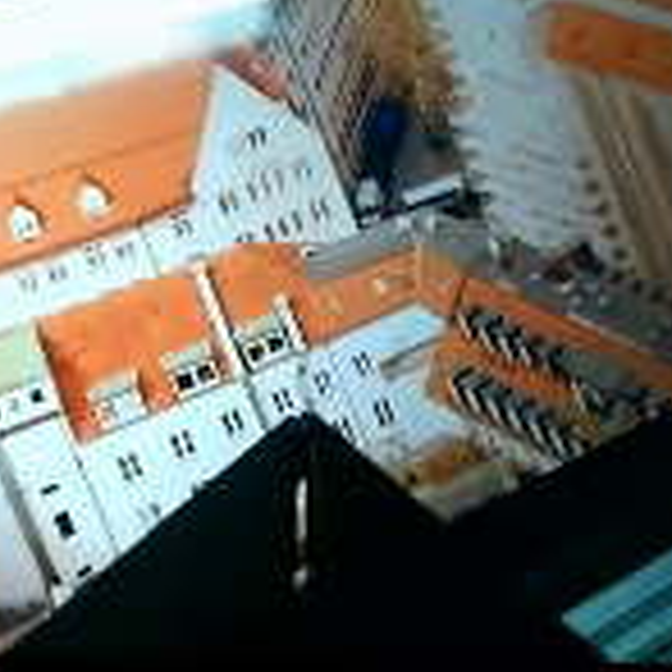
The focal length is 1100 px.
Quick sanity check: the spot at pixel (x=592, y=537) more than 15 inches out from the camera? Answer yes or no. yes
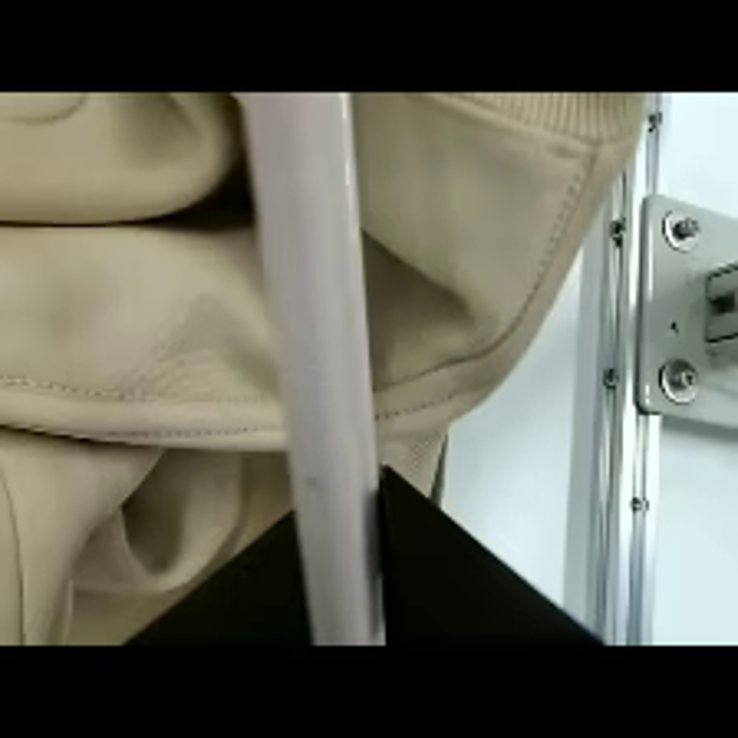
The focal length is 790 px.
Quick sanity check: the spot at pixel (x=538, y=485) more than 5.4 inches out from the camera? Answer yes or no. yes
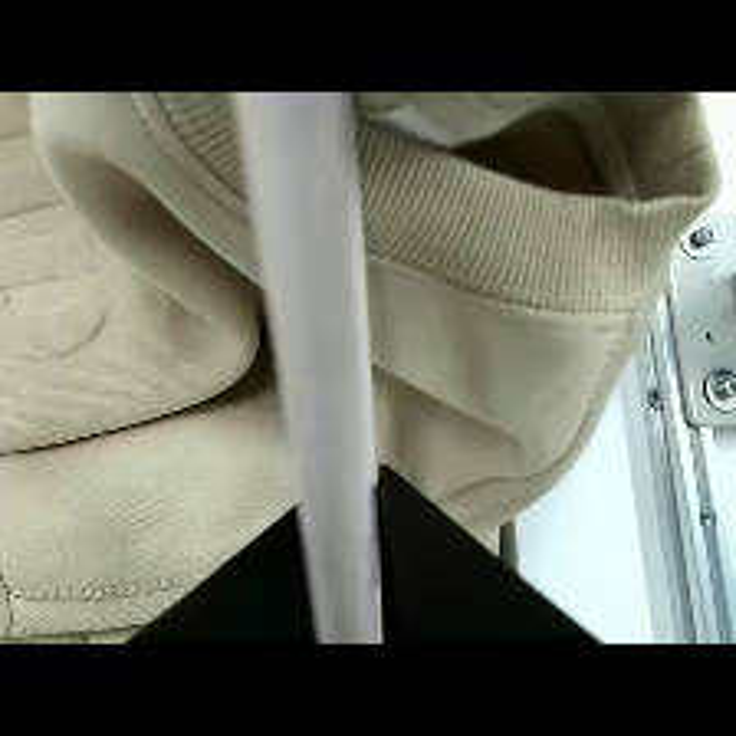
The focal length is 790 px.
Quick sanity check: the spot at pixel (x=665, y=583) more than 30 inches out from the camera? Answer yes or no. no
